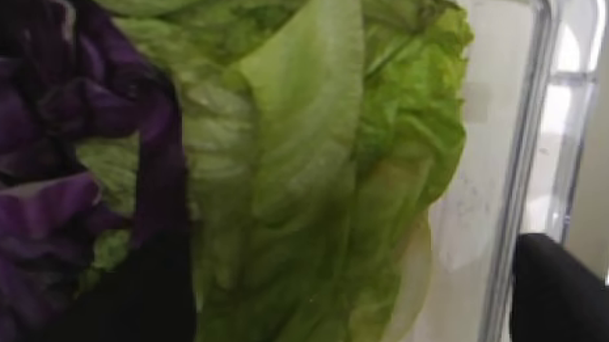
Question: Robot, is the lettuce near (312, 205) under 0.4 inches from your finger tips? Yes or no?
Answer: No.

